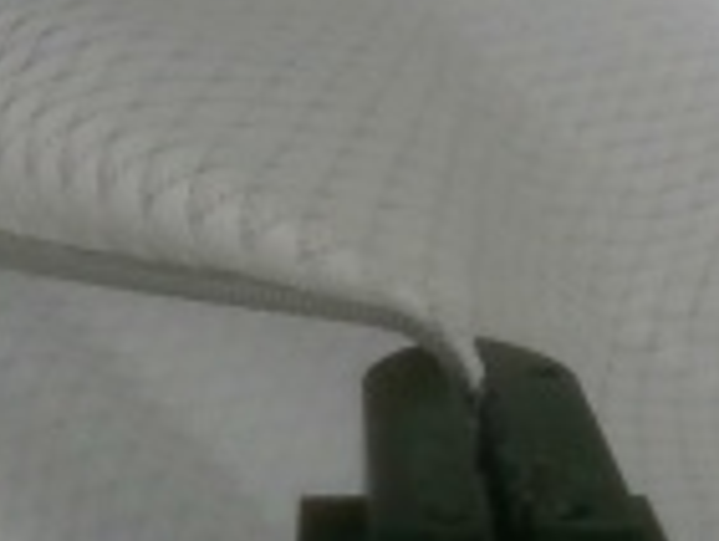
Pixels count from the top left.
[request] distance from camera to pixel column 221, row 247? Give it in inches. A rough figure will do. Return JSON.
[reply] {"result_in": 6}
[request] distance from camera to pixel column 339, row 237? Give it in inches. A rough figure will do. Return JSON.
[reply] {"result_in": 5}
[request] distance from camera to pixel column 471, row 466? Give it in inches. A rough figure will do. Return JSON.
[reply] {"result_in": 3}
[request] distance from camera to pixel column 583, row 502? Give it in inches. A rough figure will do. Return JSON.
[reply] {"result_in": 3}
